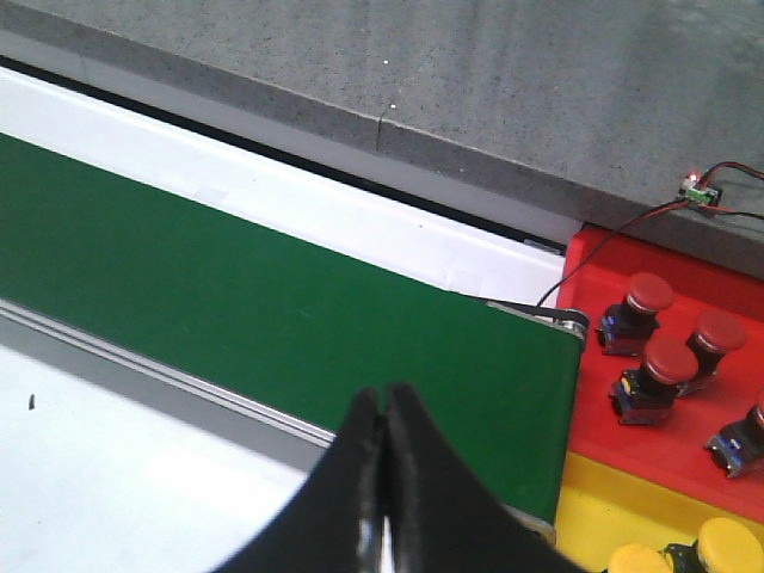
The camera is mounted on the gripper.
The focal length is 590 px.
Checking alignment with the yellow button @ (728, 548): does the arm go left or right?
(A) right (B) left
A
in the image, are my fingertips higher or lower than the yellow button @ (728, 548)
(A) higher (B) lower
A
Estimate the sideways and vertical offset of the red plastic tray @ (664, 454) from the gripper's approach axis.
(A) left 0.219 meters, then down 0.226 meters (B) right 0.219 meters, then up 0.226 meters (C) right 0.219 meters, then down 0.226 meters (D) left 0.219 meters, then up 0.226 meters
C
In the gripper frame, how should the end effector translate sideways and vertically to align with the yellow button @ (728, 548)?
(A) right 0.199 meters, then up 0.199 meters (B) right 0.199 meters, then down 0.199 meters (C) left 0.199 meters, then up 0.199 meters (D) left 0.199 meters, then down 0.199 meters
B
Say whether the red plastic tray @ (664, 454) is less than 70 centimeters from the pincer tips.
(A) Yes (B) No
A
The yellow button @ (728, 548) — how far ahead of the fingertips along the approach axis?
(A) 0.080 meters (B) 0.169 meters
B
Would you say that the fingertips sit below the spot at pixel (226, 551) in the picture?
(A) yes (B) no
B
